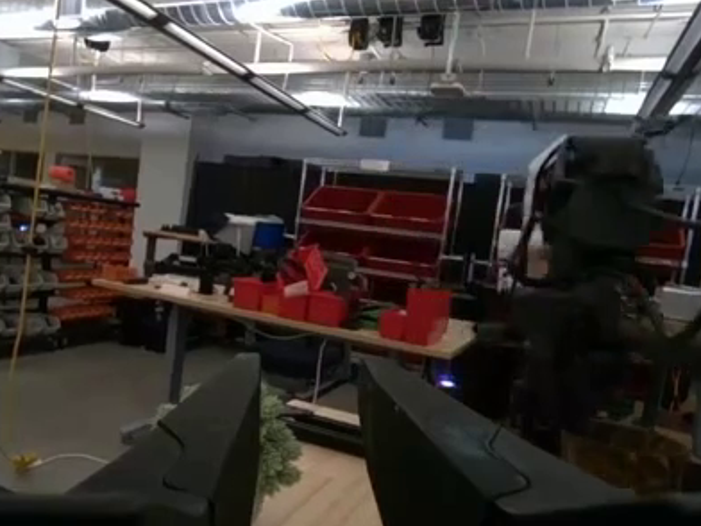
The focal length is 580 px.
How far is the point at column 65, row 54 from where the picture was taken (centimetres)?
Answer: 464.2 centimetres
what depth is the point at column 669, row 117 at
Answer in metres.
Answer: 4.540 metres
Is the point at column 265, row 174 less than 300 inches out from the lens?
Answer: yes
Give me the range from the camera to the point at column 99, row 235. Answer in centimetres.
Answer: 428.4 centimetres
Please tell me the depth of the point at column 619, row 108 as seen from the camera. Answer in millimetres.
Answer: 4675 millimetres
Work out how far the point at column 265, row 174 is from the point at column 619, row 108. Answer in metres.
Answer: 2.738 metres
